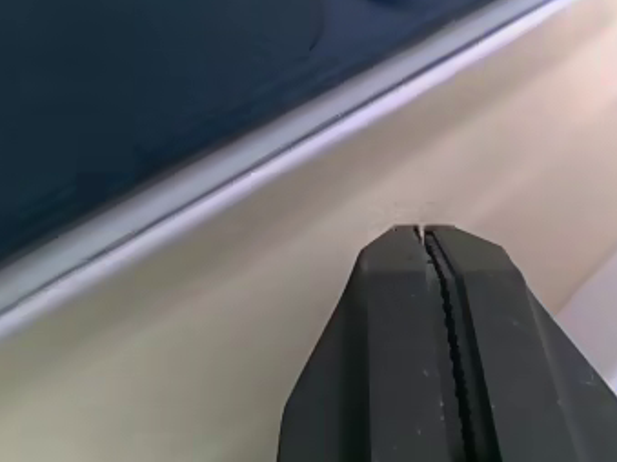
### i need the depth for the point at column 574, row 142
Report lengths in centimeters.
The point at column 574, row 142 sits about 13.6cm away.

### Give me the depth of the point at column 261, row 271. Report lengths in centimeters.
About 10.6cm.

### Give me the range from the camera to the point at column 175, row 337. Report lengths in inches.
The point at column 175, row 337 sits about 4.0in away.

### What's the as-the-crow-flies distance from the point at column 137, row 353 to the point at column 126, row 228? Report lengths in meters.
Close to 0.018m.

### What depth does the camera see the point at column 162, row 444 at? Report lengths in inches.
Its depth is about 4.1in.

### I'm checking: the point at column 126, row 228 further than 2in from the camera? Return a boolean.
true

